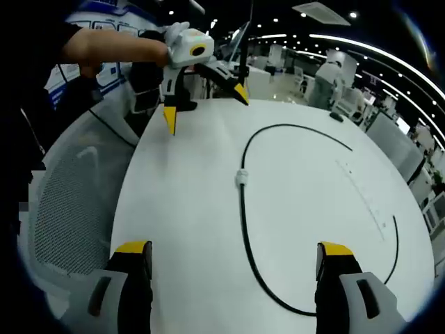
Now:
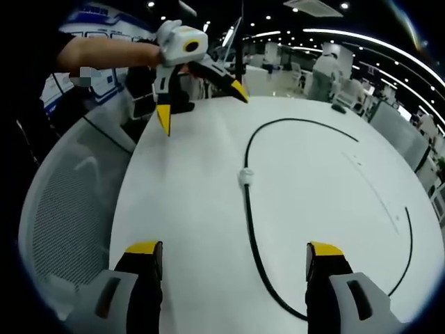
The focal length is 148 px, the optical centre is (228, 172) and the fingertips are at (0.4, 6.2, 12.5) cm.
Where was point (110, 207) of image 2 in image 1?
[110, 200]
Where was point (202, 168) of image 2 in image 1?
[202, 167]
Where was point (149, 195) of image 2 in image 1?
[149, 193]
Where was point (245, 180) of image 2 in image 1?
[241, 180]
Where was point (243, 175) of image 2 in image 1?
[239, 175]
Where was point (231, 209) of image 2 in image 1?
[226, 207]
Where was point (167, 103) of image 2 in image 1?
[173, 105]
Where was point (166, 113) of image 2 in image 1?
[172, 114]
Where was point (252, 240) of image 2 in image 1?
[245, 238]
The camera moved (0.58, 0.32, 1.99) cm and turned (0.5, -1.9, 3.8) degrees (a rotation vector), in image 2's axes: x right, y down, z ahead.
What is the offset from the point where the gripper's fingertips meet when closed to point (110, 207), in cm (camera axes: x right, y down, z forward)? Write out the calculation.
Match in image 1: (110, 200)
Lens distortion: too large to triangulate
Depth: about 21.9 cm
Right of the camera: about -23.4 cm
Down from the camera: about 7.0 cm
Offset = (right, down, depth) - fingertips = (-23.4, 7.0, 21.9) - (0.4, 6.2, 12.5) = (-23.8, 0.8, 9.4) cm
Between the fingers? no
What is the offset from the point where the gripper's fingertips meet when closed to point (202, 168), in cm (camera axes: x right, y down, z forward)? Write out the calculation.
Match in image 1: (202, 167)
Lens distortion: small
Corrected for the turn = (202, 167) rotated by (-0.5, 1.9, -3.8) degrees = (207, 170)
Shift in x = 207 - 202 = 5 px, too small to triangulate
Depth: about 28.5 cm
Right of the camera = (x - centre x) * depth / focal length = (202 - 228) * 28.5 / 148 = -5.0 cm
Down from the camera = (y - centre y) * depth / focal length = (168 - 172) * 28.5 / 148 = -0.8 cm
Offset = (right, down, depth) - fingertips = (-5.0, -0.8, 28.5) - (0.4, 6.2, 12.5) = (-5.4, -7.0, 16.0) cm
Between the fingers? no
